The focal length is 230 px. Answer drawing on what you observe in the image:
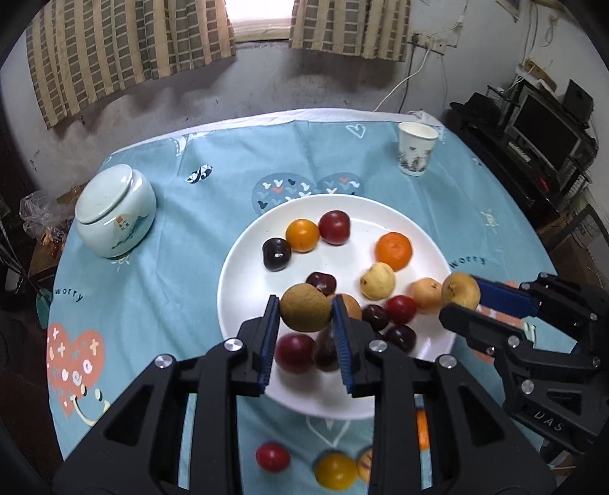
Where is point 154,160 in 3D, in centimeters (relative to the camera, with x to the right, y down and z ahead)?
(-29.4, -15.8, 37.0)

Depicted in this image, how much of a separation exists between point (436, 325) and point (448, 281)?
13.0cm

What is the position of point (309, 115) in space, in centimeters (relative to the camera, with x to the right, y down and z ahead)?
(1.1, -26.9, 45.1)

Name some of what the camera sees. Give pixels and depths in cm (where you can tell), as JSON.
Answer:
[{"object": "paper cup", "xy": [416, 149], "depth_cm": 32.9}, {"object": "lidded white ceramic jar", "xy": [114, 213], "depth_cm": 21.4}, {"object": "red plum", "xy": [272, 456]}, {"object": "white plate", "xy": [244, 274], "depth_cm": 23.9}, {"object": "brown pear", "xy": [305, 307], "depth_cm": 11.0}]

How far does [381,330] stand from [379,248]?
0.300 ft

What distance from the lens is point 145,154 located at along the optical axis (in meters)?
0.38

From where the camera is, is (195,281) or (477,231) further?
(477,231)

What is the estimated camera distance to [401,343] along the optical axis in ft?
0.62

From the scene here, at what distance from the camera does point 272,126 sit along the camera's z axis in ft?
1.40

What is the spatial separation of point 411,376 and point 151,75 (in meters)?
0.94

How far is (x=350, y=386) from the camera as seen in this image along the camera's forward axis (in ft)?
0.22

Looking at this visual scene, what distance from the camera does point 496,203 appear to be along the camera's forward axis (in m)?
0.34

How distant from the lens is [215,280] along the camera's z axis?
24.7 cm

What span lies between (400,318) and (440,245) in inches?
5.74

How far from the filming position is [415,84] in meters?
0.83

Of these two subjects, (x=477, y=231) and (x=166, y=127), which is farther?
(x=166, y=127)

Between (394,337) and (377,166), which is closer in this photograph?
(394,337)

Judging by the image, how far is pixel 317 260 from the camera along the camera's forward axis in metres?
0.27
